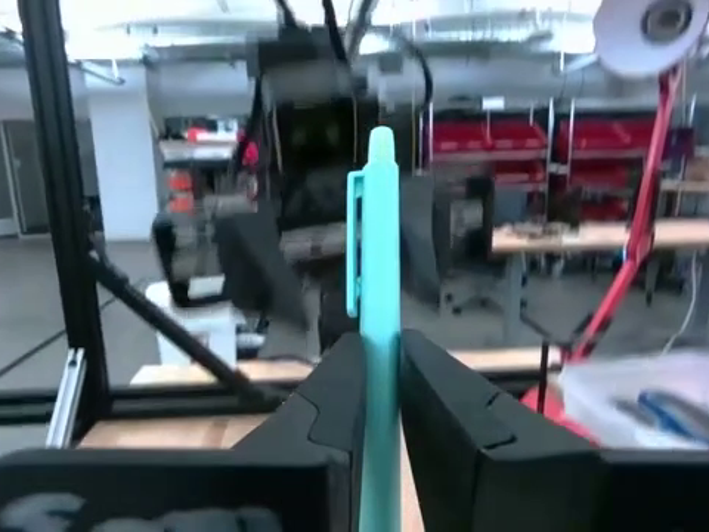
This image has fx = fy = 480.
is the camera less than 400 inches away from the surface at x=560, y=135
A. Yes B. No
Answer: A
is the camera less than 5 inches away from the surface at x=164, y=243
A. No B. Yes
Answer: A
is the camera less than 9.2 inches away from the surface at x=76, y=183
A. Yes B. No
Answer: B
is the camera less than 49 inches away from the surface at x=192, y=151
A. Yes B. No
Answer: B
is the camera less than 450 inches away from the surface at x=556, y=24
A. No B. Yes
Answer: B
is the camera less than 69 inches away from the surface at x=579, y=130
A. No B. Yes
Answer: A
